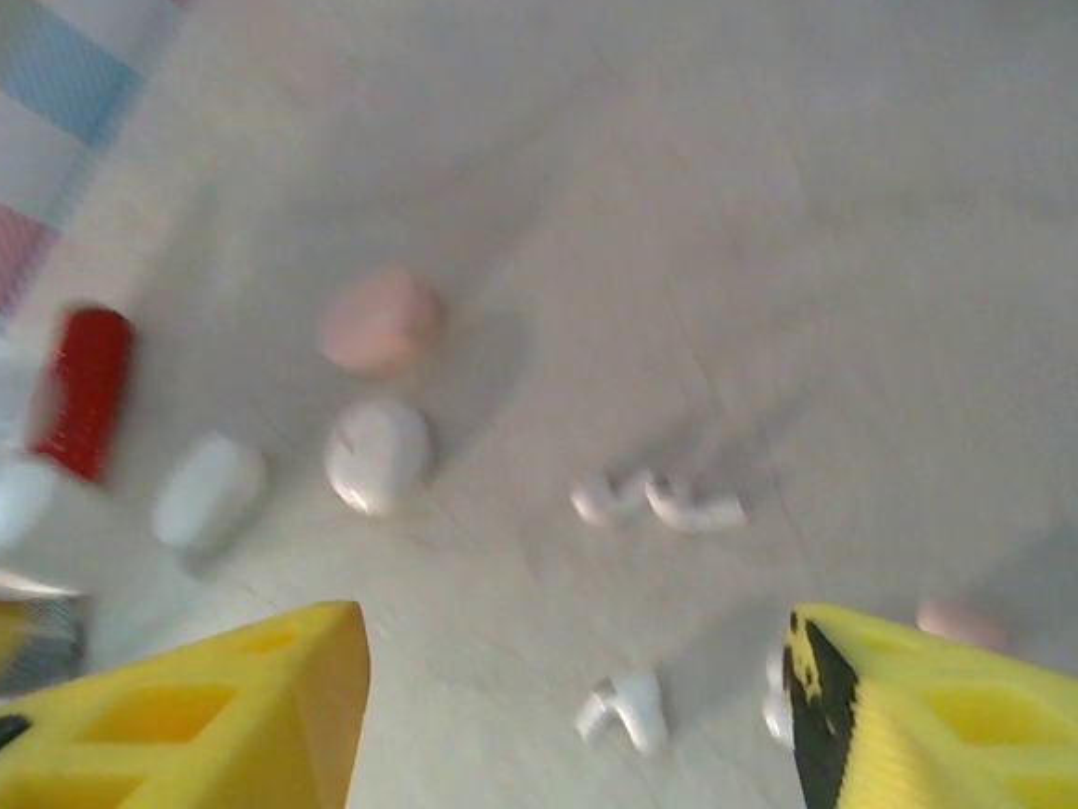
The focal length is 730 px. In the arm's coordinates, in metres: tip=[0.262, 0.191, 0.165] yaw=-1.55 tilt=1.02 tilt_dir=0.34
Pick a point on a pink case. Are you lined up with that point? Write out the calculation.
Pink case: at (379, 321)
Where the gripper would land, going straight down: (817, 699)
Offset right in the picture ≈ -0.163 m
Offset up in the picture ≈ 0.162 m
Picture right, in the arm's axes = (cos(yaw), sin(yaw)) = (cos(-1.55), sin(-1.55)) = (0.021, -1.000)
Picture up, in the arm's axes = (-sin(yaw), cos(yaw)) = (1.000, 0.021)
Move = offset right * picture right + offset up * picture up = -0.163 * (0.021, -1.000) + 0.162 * (1.000, 0.021) = (0.159, 0.166) m
Goal = tip + move = (0.262, 0.191) + (0.159, 0.166) = (0.421, 0.357) m
Length of the move = sqrt(0.159^2 + 0.166^2) = 0.230 m
Lined up (within 0.02 m)? 0.230 >= 0.02, so no
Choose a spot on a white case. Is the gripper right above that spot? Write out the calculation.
White case: at (375, 453)
Where the gripper would land, going straight down: (817, 699)
Offset right in the picture ≈ -0.161 m
Offset up in the picture ≈ 0.099 m
Picture right, in the arm's axes = (cos(yaw), sin(yaw)) = (cos(-1.55), sin(-1.55)) = (0.021, -1.000)
Picture up, in the arm's axes = (-sin(yaw), cos(yaw)) = (1.000, 0.021)
Move = offset right * picture right + offset up * picture up = -0.161 * (0.021, -1.000) + 0.099 * (1.000, 0.021) = (0.096, 0.163) m
Goal = tip + move = (0.262, 0.191) + (0.096, 0.163) = (0.358, 0.354) m
Length of the move = sqrt(0.096^2 + 0.163^2) = 0.189 m
Lined up (within 0.02 m)? 0.189 >= 0.02, so no
